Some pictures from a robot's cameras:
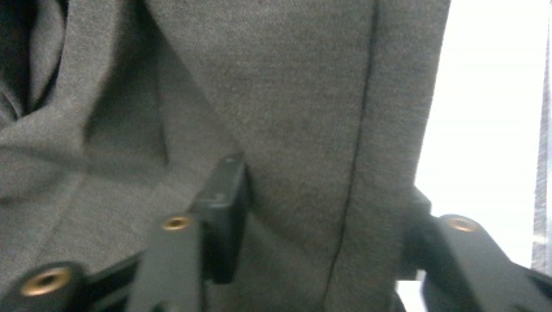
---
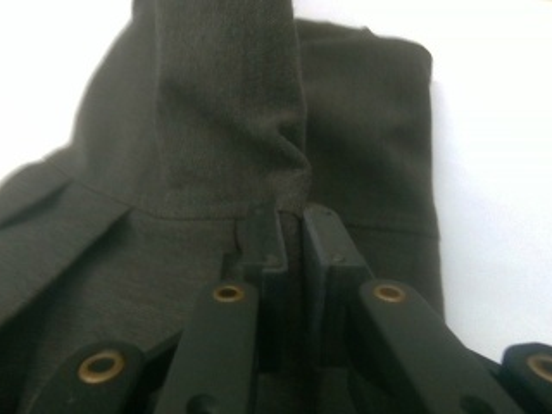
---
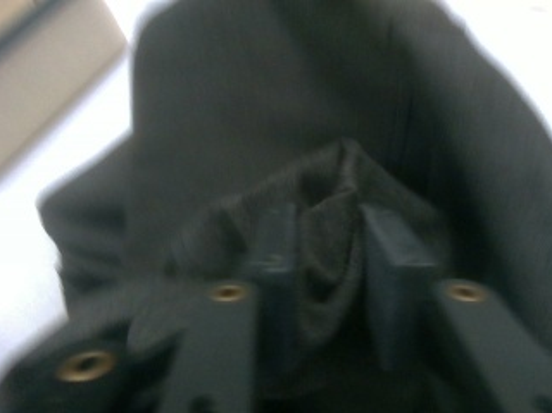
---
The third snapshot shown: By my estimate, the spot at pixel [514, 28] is 30.9 cm from the camera.
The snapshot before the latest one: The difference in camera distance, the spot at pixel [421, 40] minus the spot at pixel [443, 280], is 4.5 cm.
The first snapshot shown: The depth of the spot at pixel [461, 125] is 13.6 cm.
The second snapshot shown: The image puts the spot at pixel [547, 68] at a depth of 25.4 cm.
